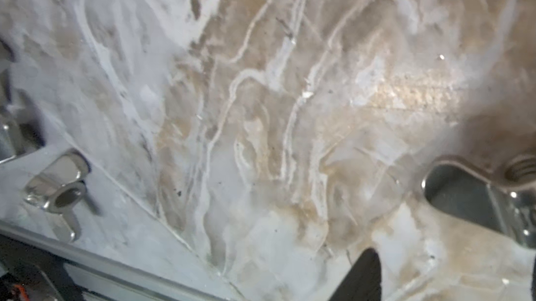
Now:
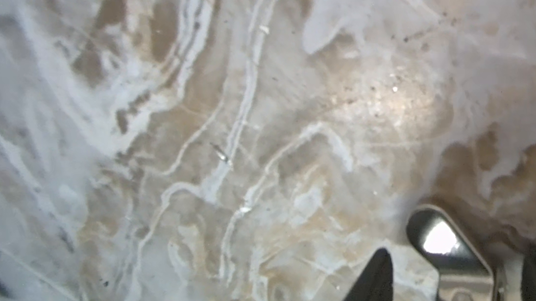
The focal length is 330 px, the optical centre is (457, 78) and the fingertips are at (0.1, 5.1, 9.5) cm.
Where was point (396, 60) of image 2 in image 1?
out of view
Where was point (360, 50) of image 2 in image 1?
out of view
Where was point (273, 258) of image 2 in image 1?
[333, 151]
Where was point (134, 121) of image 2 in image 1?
[206, 3]
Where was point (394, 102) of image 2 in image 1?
out of view
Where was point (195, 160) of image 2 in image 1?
[261, 41]
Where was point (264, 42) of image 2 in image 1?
out of view
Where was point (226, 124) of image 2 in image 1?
out of view
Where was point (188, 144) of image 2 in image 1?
[255, 23]
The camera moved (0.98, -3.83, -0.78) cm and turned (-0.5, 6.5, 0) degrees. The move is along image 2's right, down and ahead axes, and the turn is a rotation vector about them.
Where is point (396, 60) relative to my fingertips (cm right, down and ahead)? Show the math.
Same point in image 1: out of view, so can't triangulate
Depth ≈ 8.2 cm
Right of the camera = (x − centre x) × depth ÷ focal length = (396 − 457) × 8.2 ÷ 330 = -1.5 cm
Down from the camera = (y − centre y) × depth ÷ focal length = (60 − 78) × 8.2 ÷ 330 = -0.4 cm
From the fingertips = (right, down, depth) − fingertips = (-1.5, -0.4, 8.2) − (0.1, 5.1, 9.5) = (-1.6, -5.5, -1.3) cm
Would the fingertips close on that exact spot? no
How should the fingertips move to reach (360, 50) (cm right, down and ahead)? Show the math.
Same point in image 1: out of view, so can't triangulate
Depth ≈ 8.2 cm
Right of the camera = (x − centre x) × depth ÷ focal length = (360 − 457) × 8.2 ÷ 330 = -2.4 cm
Down from the camera = (y − centre y) × depth ÷ focal length = (50 − 78) × 8.2 ÷ 330 = -0.7 cm
From the fingertips = (right, down, depth) − fingertips = (-2.4, -0.7, 8.2) − (0.1, 5.1, 9.5) = (-2.5, -5.8, -1.3) cm
Would the fingertips close on that exact spot? no
